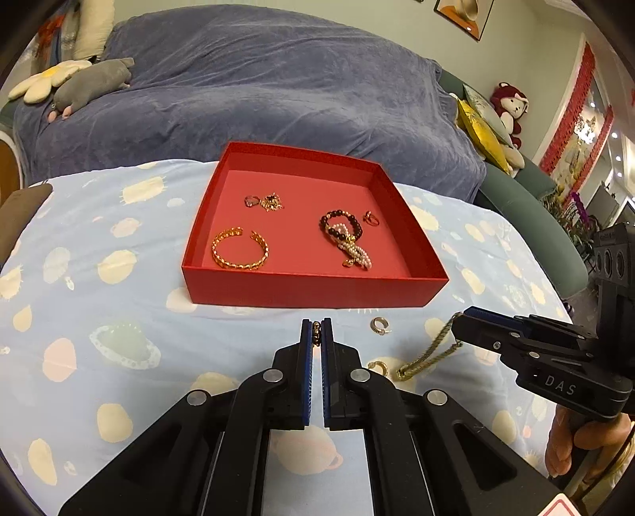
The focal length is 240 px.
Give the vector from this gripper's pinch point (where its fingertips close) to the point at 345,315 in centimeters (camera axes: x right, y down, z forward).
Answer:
(2.5, 1.1, 9.7)

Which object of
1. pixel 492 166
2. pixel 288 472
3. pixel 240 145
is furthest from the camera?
pixel 492 166

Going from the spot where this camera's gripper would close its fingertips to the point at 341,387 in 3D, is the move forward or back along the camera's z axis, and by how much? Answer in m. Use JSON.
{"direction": "back", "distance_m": 0.054}

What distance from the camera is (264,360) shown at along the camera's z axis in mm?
180

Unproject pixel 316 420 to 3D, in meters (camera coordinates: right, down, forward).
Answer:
(-0.002, 0.113, 0.157)

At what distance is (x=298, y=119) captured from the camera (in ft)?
2.292

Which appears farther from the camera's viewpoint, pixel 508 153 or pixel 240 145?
pixel 508 153

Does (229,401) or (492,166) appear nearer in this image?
(229,401)

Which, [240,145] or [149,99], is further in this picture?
[149,99]

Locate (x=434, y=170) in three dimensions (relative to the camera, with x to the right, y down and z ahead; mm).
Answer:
(498, -416, 919)

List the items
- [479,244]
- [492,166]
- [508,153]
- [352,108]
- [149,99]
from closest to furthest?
[479,244] → [149,99] → [352,108] → [492,166] → [508,153]

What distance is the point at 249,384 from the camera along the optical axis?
72 millimetres

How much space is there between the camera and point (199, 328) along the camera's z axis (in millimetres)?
180

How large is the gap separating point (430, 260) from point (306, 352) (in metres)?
0.206

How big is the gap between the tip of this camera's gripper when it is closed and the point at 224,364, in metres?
0.090

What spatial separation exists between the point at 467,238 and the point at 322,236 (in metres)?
0.300

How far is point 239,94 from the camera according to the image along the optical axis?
2.251ft

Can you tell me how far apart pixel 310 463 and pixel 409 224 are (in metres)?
0.274

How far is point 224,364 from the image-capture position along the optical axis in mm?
168

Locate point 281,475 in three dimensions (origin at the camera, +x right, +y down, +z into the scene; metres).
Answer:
(-0.025, 0.142, 0.122)

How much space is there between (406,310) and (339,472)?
0.579 ft

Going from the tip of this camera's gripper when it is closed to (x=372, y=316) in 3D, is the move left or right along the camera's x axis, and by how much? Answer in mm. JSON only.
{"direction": "right", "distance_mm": 53}

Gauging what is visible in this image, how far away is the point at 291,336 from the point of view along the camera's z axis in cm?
19.9

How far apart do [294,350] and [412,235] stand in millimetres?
235

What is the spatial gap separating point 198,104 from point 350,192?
638mm

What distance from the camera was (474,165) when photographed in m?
0.992

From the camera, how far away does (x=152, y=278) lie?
193 millimetres
